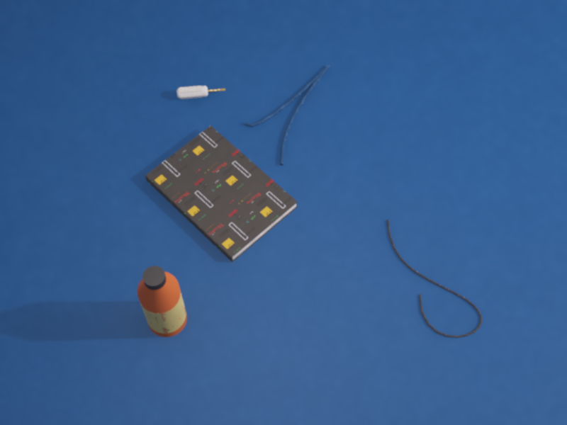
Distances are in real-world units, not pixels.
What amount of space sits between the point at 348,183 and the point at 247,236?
0.192 meters

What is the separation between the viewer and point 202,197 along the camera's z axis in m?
1.357

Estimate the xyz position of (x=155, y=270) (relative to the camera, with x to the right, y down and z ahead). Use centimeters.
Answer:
(-17.1, 7.8, 114.7)

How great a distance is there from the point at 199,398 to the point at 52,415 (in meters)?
0.207

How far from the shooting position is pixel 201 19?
5.126ft

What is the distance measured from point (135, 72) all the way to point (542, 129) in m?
0.704

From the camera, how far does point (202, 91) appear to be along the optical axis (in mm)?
1459

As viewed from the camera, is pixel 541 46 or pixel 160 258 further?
pixel 541 46

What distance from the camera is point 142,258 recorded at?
1.321 meters

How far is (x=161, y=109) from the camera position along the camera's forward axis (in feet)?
4.797

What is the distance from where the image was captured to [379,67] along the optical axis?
4.937 ft

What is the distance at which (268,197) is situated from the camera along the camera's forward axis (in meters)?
1.356

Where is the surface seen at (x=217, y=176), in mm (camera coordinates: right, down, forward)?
(-106, -57, 1376)

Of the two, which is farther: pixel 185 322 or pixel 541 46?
pixel 541 46

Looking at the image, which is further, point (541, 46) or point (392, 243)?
point (541, 46)

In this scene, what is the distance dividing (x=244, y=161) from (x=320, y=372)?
369 mm

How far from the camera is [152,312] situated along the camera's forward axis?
3.866 ft
